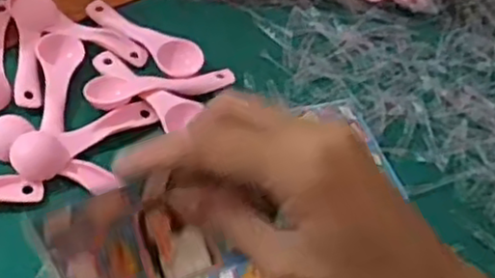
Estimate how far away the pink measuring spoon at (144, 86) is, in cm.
53.3
